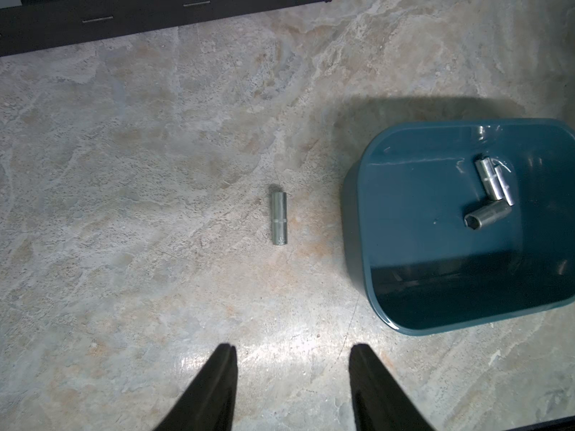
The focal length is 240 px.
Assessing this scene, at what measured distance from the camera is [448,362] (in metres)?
0.268

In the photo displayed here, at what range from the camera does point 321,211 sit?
9.84 inches

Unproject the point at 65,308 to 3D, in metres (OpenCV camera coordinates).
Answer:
(-0.190, 0.075, 0.211)

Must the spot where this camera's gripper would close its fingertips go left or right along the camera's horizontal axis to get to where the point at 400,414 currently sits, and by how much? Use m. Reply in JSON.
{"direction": "right", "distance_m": 0.026}

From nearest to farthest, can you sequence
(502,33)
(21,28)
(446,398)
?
(21,28)
(446,398)
(502,33)

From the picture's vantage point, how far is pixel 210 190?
23.3cm

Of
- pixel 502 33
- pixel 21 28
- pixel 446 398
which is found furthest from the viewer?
pixel 502 33

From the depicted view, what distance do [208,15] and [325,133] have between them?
0.489ft

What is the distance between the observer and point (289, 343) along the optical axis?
0.787 ft

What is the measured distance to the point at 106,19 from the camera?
20.5 centimetres

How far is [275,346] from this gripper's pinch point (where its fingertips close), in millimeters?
160

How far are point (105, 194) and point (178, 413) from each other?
0.215 metres

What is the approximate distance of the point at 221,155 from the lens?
0.775ft

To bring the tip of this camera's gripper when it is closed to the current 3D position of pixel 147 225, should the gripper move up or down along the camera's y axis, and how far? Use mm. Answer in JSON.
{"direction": "up", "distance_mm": 43}

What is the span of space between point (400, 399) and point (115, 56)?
306mm

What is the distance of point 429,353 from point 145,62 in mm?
403

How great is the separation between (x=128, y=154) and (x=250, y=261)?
143 millimetres

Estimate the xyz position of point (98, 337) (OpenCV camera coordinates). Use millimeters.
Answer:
(-165, 100, 214)

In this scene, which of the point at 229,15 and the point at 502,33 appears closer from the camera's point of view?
the point at 229,15

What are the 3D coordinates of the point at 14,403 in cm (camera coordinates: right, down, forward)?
(-22.6, 14.6, 20.3)

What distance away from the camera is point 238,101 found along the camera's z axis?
24.1 centimetres

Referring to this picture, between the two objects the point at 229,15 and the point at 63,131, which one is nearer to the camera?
the point at 63,131

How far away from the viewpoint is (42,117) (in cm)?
21.4

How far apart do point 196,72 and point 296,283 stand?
0.707 ft

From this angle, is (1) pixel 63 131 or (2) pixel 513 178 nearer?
(1) pixel 63 131

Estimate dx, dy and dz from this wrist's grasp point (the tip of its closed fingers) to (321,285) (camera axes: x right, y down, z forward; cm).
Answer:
(3.2, 1.6, 15.3)

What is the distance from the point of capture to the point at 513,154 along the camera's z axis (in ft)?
0.884
